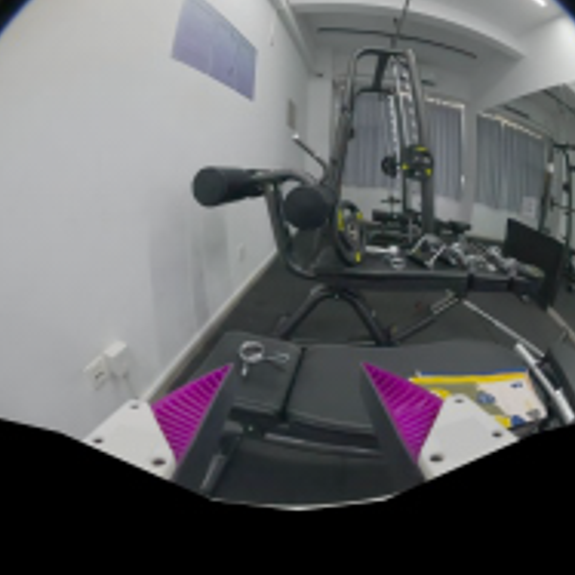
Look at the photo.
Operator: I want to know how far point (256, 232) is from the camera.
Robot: It's roughly 7.3ft from the lens.
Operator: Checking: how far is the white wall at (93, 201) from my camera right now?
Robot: Estimated at 2.1ft.
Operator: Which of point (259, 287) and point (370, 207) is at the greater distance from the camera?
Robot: Point (370, 207) is more distant.
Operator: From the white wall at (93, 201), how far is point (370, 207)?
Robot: Roughly 14.9ft.
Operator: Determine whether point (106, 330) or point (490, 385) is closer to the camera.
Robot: Point (490, 385) is the nearer one.
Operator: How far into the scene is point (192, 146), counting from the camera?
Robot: Around 3.6ft.
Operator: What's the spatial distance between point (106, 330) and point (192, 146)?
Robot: I'd say 2.9ft.
